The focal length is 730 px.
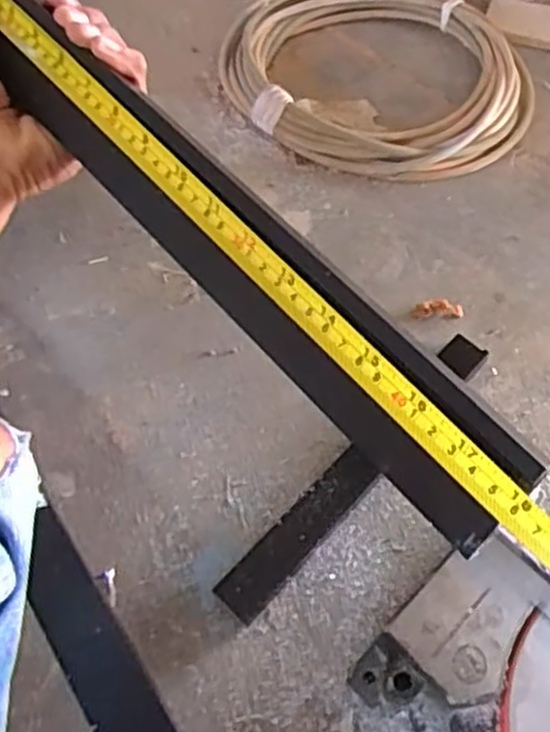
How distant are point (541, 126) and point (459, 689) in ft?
2.52

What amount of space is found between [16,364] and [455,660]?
55.3cm

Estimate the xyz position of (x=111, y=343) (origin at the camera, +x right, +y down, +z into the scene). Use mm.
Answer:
(-177, -33, 871)

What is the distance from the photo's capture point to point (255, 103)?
1.02 metres

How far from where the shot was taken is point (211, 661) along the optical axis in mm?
701

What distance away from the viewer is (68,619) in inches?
22.89

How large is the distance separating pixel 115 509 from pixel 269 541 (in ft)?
0.52

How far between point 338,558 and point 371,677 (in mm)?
109

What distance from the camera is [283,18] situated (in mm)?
1112

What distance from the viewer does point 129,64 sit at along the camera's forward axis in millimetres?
367

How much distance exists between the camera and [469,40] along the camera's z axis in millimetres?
1061

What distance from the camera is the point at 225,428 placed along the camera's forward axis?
81.6 centimetres

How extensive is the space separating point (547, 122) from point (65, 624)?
2.905ft

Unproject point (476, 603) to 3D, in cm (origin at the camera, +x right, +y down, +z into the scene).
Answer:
(17.4, 19.5, 62.9)

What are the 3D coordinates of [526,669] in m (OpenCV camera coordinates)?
(0.209, 0.243, 0.610)

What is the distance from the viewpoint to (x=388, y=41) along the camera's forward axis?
1.12 meters

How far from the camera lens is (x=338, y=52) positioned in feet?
3.66
